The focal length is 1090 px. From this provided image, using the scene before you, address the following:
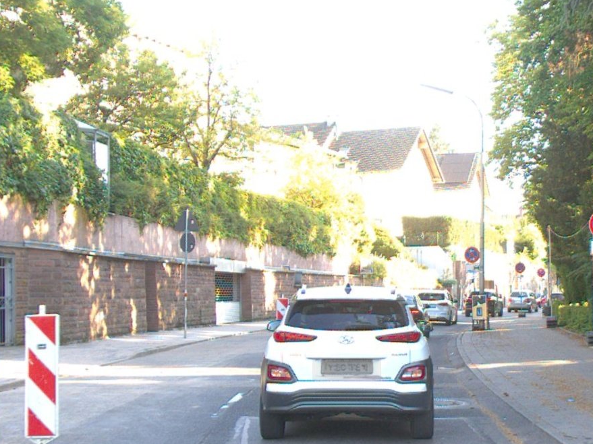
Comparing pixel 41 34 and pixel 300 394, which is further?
pixel 41 34

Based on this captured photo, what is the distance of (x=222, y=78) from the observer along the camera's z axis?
4938 centimetres

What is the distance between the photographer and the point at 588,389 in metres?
14.9

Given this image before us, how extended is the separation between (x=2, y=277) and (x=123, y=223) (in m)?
7.33

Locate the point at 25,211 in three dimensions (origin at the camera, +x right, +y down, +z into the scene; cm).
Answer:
(-669, -23, 2782)

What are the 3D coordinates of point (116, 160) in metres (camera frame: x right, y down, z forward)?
(-5.80, -1.89, 36.13)

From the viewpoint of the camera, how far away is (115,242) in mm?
34894

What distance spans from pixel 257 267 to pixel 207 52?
31.4ft

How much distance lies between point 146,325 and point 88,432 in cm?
2373

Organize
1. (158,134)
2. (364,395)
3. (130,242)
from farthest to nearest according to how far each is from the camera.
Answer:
(158,134)
(130,242)
(364,395)

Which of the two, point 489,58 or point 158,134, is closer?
point 158,134

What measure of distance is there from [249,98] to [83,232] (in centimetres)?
1888

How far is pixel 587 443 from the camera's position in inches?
399

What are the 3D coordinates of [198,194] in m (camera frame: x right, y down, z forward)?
(-3.99, -1.06, 45.19)

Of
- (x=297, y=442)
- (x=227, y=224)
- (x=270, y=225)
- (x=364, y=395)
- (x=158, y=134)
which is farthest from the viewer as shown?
(x=270, y=225)

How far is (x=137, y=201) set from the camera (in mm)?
37082

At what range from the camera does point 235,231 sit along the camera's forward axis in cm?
4962

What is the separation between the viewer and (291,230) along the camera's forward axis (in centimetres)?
5837

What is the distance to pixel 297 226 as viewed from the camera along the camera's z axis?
59630 millimetres

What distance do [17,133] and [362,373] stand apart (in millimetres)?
18948

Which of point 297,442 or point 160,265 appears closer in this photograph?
point 297,442

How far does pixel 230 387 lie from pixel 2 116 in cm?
1169

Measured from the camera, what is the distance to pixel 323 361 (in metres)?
10.5
